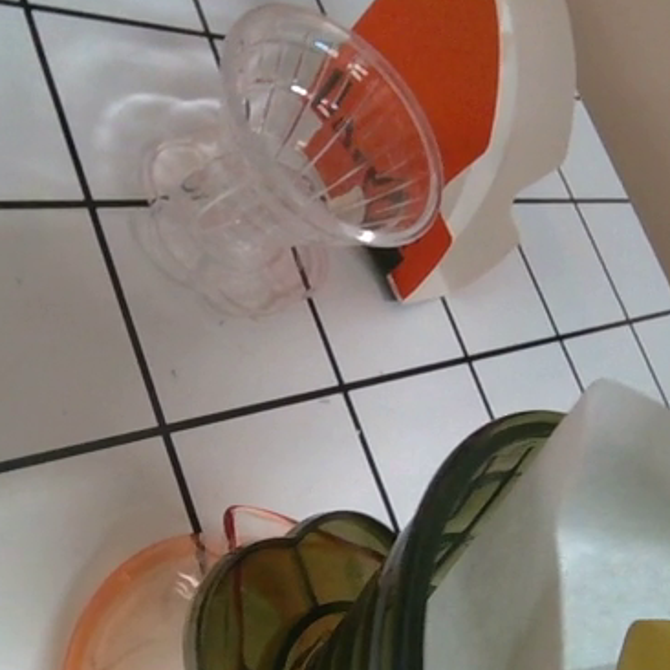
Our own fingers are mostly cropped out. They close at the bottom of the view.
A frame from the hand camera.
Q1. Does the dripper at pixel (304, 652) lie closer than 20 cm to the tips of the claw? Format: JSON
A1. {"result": true}

